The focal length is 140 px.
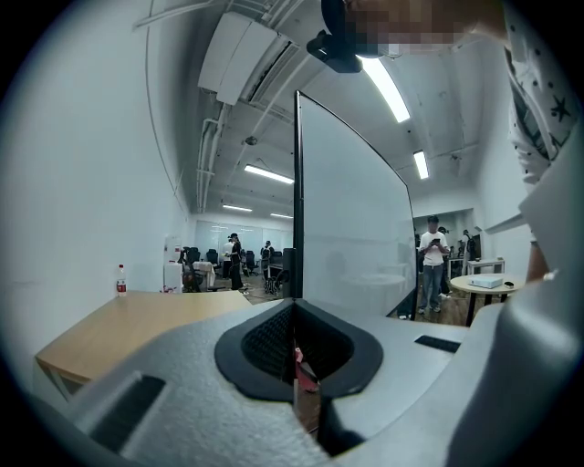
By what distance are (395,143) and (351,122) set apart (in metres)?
1.223

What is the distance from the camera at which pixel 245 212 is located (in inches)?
188.50

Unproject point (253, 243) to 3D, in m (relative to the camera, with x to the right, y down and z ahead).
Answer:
(-1.380, 0.392, 4.670)

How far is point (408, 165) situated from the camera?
2948mm

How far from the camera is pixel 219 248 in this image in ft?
14.376

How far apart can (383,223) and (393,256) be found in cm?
19.7

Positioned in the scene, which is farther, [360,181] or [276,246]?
[276,246]

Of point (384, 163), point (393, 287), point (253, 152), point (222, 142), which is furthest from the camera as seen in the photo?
point (253, 152)

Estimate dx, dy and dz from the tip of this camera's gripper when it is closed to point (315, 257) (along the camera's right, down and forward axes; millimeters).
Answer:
(44, 7, 203)

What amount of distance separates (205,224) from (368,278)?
506.4 centimetres

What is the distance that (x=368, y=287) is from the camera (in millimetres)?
438

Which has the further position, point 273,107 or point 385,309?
point 273,107

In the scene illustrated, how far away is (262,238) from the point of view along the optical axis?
4.767 metres

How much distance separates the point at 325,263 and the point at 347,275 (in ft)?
0.336

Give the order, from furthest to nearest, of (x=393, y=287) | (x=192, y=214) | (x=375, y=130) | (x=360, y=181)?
(x=192, y=214)
(x=375, y=130)
(x=393, y=287)
(x=360, y=181)

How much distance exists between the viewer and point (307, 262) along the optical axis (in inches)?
11.80

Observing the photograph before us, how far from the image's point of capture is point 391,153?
270.2 centimetres

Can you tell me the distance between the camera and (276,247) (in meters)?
4.782

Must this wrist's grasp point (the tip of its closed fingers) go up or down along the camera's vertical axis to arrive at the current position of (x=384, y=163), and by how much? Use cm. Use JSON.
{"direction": "up", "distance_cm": 48.1}

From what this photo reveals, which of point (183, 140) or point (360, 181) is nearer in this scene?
point (360, 181)

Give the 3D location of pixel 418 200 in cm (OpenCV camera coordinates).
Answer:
(409.1, -103.5, 352.5)

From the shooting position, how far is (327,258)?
334mm

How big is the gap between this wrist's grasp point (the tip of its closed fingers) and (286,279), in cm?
15.9

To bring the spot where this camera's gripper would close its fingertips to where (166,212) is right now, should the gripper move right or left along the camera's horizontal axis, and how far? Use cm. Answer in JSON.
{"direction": "left", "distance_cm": 206.7}

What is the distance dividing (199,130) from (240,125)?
83.6cm

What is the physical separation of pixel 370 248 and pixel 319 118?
0.511 metres

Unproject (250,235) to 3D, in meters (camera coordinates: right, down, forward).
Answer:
(-1.483, 0.138, 4.689)
